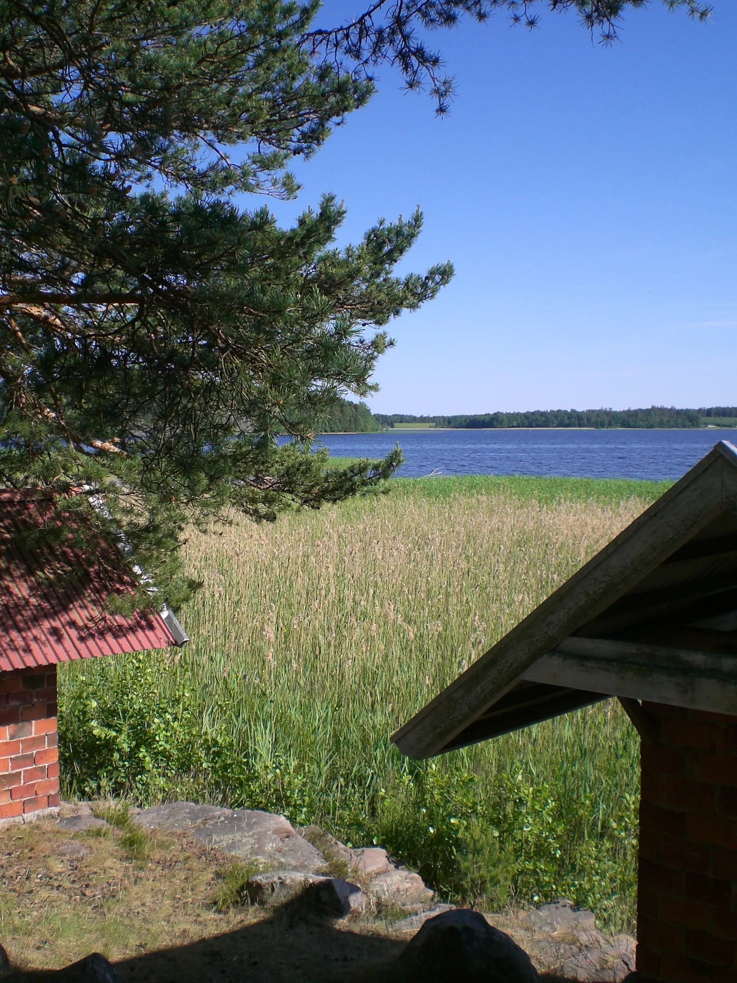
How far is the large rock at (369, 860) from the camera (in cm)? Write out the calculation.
Edge pixels: (351, 864), (393, 864)
Physical size ≈ 30.8 cm
Apparent size = 393 - 351 = 42 px
Focal length ≈ 810 px
Depth = focal length * physical size / apparent size = 810 * 30.8 / 42 = 594.0 cm
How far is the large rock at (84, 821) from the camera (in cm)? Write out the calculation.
Edge pixels: (56, 826), (105, 820)
Physical size ≈ 37.6 cm
Apparent size = sqrt((105 - 56)^2 + (826 - 820)^2) = 49 px
Depth = focal length * physical size / apparent size = 810 * 37.6 / 49 = 621.6 cm
